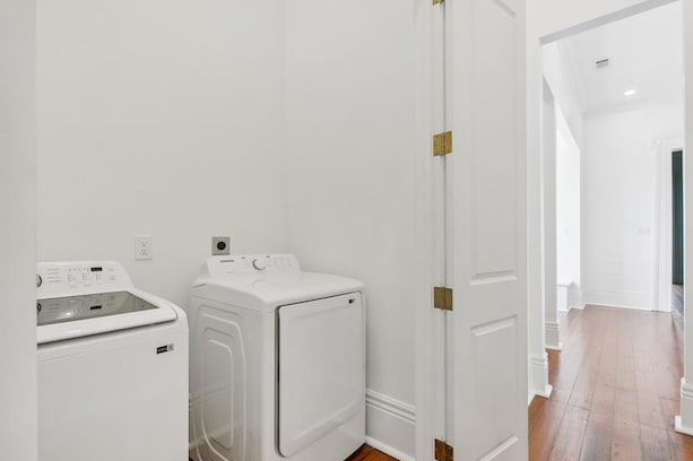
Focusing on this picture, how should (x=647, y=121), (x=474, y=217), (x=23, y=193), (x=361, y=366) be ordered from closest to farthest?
(x=23, y=193)
(x=474, y=217)
(x=361, y=366)
(x=647, y=121)

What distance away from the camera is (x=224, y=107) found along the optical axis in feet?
6.65

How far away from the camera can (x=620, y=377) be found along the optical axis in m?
2.53

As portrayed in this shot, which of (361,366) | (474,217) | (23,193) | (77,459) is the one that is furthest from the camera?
(361,366)

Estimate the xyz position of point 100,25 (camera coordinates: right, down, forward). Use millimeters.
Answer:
(-1100, -916, 1608)

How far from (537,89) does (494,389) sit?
1.98 m

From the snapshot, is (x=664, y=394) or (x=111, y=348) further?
(x=664, y=394)

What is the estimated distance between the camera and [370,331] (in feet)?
6.13

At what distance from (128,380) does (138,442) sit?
0.19m

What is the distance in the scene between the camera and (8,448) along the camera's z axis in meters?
0.34

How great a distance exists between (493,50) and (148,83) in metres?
1.60

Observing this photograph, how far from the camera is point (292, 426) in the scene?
1393 millimetres

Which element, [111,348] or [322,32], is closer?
[111,348]

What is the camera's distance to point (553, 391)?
2.37m

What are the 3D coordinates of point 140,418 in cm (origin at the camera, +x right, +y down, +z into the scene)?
(-60, 55, 104)

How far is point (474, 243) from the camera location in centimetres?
136

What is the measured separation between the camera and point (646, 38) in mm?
3420

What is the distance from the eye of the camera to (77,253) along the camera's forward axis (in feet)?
5.03

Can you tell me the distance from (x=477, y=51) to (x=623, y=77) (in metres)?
4.20

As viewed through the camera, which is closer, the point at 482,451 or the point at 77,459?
the point at 77,459

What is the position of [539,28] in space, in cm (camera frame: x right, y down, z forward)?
(126, -131, 228)

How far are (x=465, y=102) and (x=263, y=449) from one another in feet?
4.99

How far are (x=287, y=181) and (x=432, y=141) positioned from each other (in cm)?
120
